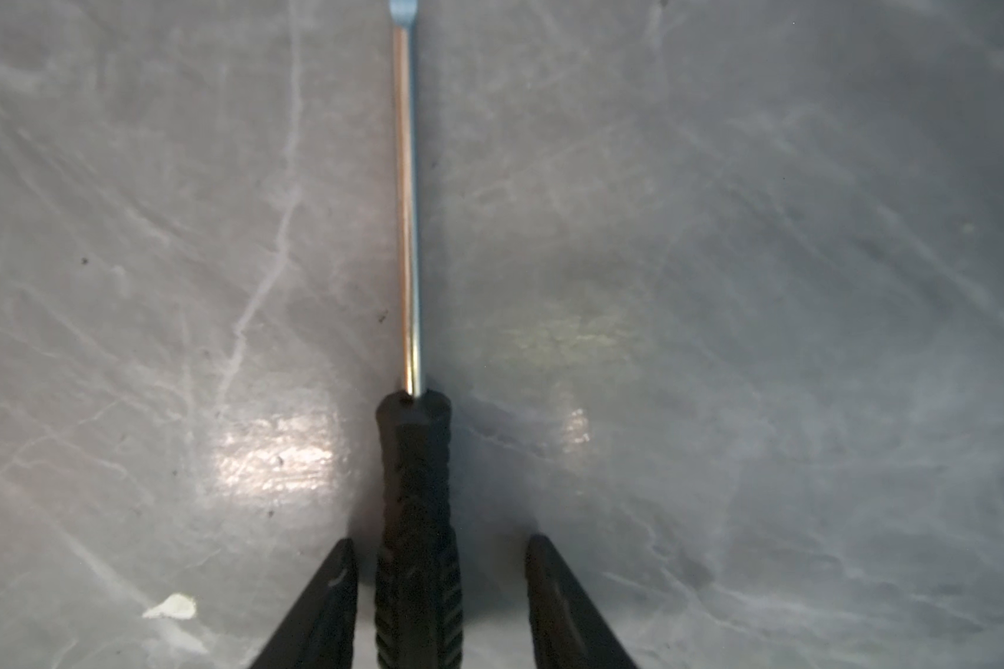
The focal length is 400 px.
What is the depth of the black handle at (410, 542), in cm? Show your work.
True size: about 1.6 cm
Edge pixels: (383, 542), (455, 542)
Apparent size = 455 - 383 = 72 px
Distance from the camera = focal length * true size / apparent size = 400 * 1.6 / 72 = 8.9 cm
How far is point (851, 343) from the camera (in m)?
0.088
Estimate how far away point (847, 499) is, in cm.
9.5
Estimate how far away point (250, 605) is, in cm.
10.3
